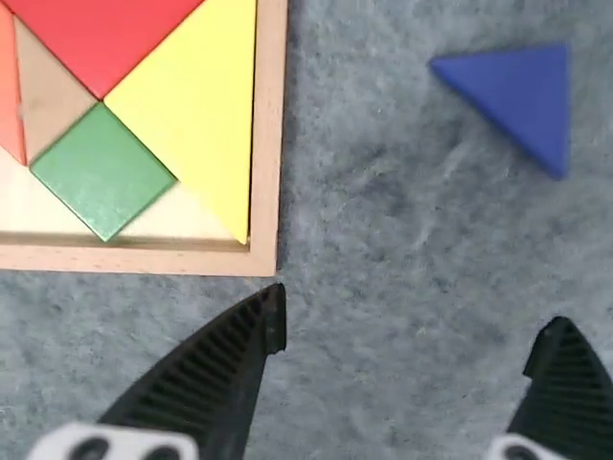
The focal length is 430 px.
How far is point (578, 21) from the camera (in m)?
0.16
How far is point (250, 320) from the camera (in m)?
0.11
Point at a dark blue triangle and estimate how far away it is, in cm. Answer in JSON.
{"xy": [518, 88], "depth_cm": 15.4}
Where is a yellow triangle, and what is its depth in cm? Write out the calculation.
Position in the image: (184, 101)
Opposite edges: (119, 117), (251, 121)
Size in pixels = √((251 − 119)² + (121 − 117)²) = 132 px
Physical size ≈ 4.4 cm
Depth = focal length × physical size ÷ size in pixels = 430 × 4.4 ÷ 132 = 14.3 cm
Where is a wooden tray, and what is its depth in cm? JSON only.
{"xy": [175, 239], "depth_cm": 16.7}
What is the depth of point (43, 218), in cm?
16.1
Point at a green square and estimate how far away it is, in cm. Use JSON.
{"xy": [97, 168], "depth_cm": 15.2}
